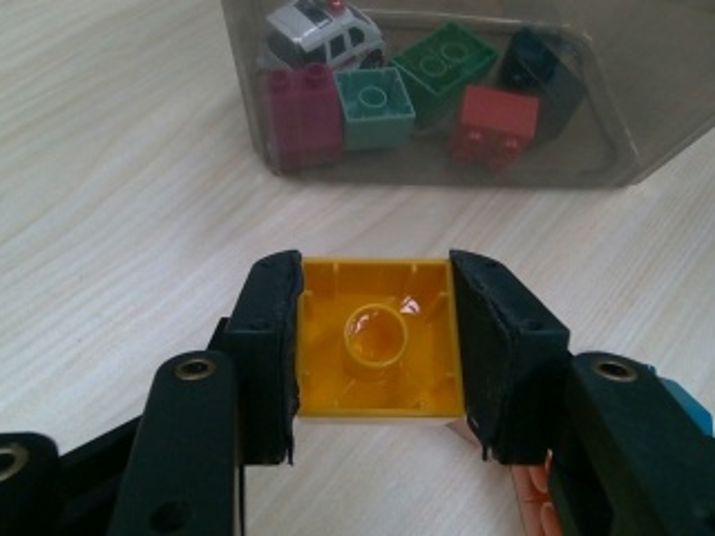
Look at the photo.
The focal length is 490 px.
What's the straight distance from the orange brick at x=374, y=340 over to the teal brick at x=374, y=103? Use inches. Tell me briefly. About 4.3 inches apart.
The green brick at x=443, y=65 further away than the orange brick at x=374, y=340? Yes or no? Yes
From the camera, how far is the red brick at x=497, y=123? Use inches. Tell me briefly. The camera is 7.6 inches from the red brick at x=497, y=123.
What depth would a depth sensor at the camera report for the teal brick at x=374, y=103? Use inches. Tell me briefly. It's roughly 7.1 inches from the lens.
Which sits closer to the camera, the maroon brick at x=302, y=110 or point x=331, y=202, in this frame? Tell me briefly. the maroon brick at x=302, y=110
